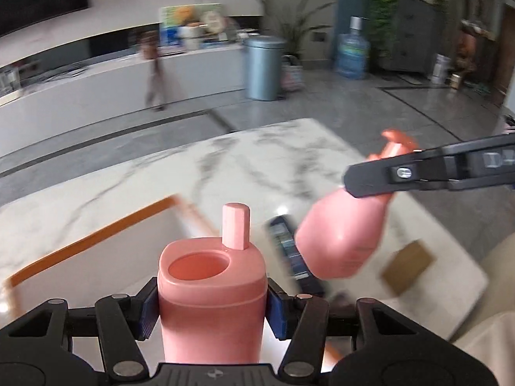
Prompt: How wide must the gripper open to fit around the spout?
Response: 1.2 centimeters.

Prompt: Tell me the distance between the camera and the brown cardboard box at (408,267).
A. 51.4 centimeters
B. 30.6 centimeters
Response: B

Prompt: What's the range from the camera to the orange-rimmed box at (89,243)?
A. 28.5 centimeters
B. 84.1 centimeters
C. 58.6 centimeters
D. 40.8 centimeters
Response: A

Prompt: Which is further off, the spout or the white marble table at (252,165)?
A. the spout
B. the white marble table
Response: B

